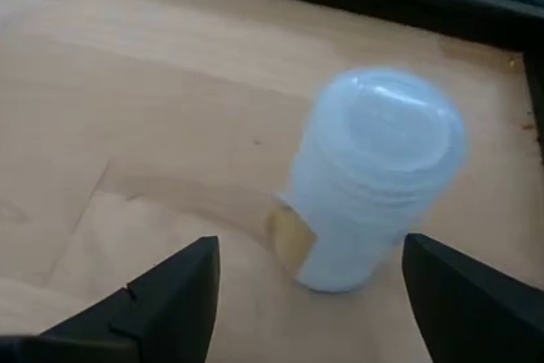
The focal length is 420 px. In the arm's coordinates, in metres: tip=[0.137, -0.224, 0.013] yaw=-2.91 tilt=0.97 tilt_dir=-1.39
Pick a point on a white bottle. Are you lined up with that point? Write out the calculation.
White bottle: at (368, 178)
Spot straight below the gripper: (312, 251)
Offset right in the image ≈ 0.004 m
Offset up in the image ≈ -0.003 m
Image right, in the arm's axes = (cos(yaw), sin(yaw)) = (cos(-2.91), sin(-2.91)) = (-0.973, -0.230)
Image up, in the arm's axes = (-sin(yaw), cos(yaw)) = (0.230, -0.973)
Move = offset right * image right + offset up * image up = 0.004 * (-0.973, -0.230) + (-0.003) * (0.230, -0.973) = (-0.005, 0.002) m
Target = tip + move = (0.137, -0.224) + (-0.005, 0.002) = (0.132, -0.222) m
Distance to move = sqrt((-0.005)^2 + 0.002^2) = 0.005 m
Lined up (within 0.02 m)? 0.005 < 0.02, so yes
